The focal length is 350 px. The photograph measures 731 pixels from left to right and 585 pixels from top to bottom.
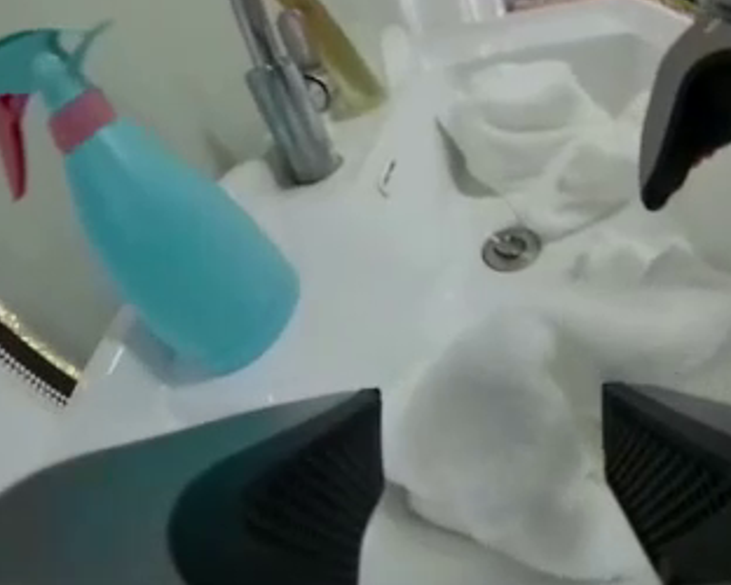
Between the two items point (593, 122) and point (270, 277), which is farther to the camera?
point (593, 122)

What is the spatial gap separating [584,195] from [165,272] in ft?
1.153

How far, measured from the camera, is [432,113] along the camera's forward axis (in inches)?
15.99

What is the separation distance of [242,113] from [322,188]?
0.271 meters

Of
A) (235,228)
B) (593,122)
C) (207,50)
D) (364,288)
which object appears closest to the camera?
(235,228)

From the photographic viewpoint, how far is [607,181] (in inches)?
11.02

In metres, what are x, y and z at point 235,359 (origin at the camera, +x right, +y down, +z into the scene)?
(-0.068, 0.035, 0.194)

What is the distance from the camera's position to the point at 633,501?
0.223 ft

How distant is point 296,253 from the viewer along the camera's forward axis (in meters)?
0.257

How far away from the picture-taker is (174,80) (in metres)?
0.381

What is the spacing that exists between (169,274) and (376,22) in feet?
3.315

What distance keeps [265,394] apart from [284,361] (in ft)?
0.065

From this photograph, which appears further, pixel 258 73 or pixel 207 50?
pixel 207 50

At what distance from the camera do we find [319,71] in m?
0.333

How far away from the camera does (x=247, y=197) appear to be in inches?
11.96

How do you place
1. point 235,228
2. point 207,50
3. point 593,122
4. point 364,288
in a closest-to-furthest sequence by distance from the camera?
point 235,228 → point 364,288 → point 593,122 → point 207,50

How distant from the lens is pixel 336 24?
0.989 ft

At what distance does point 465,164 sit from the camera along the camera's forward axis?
421 millimetres

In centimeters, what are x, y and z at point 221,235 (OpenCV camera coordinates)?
(-7.4, -2.7, 18.4)

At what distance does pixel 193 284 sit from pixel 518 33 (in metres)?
0.566

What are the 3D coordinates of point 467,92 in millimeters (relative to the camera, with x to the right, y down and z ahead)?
(114, -248, 376)

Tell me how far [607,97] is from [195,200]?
53.9cm
